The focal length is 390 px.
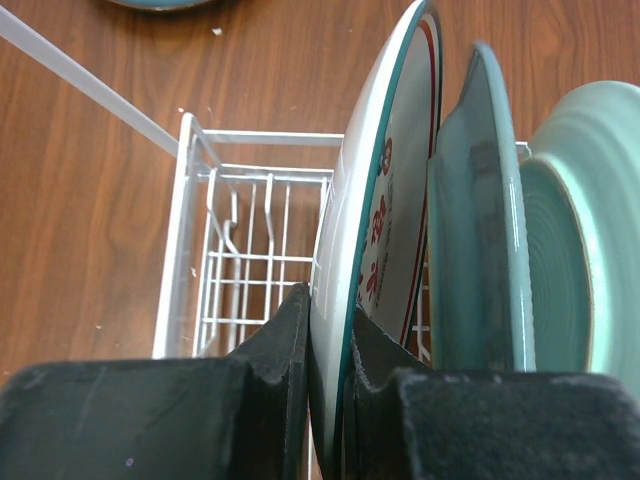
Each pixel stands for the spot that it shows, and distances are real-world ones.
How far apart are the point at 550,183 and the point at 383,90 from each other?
10.9 cm

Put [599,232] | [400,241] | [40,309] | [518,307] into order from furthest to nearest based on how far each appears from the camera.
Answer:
1. [40,309]
2. [400,241]
3. [599,232]
4. [518,307]

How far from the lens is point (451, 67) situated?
14.85 inches

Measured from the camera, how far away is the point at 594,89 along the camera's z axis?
0.538ft

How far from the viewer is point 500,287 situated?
0.087 meters

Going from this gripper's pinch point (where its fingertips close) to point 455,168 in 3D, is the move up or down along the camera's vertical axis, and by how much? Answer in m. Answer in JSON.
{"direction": "up", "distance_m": 0.043}

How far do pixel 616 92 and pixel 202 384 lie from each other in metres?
0.183

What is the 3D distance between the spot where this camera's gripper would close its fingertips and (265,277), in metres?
0.187

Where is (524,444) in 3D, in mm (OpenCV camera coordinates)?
(15, 15, 30)

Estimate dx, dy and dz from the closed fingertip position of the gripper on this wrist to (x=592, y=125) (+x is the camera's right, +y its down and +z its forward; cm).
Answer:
(10.5, -6.5, 0.2)

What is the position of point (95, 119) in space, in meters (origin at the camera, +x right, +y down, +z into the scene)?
(-0.212, -0.116, 0.356)

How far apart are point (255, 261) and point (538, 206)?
224mm

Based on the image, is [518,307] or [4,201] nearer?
[518,307]

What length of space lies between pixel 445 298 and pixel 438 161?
5.3cm

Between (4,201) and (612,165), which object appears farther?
(4,201)

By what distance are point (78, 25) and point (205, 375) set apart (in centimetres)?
46.5

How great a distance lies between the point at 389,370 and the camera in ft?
0.110

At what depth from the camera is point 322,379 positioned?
0.283 ft

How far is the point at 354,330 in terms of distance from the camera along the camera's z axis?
0.097 meters

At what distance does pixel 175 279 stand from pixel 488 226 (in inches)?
5.96

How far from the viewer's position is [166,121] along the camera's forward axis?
35.7cm

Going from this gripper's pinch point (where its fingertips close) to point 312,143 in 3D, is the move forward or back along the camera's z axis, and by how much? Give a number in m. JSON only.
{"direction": "forward", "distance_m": 0.099}

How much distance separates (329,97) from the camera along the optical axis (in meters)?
0.367

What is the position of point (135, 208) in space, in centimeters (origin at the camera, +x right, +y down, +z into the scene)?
(-16.8, -3.3, 34.1)

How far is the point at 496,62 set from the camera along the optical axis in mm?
109

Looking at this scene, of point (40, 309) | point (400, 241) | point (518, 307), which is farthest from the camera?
point (40, 309)

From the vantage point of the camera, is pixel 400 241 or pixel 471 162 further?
pixel 400 241
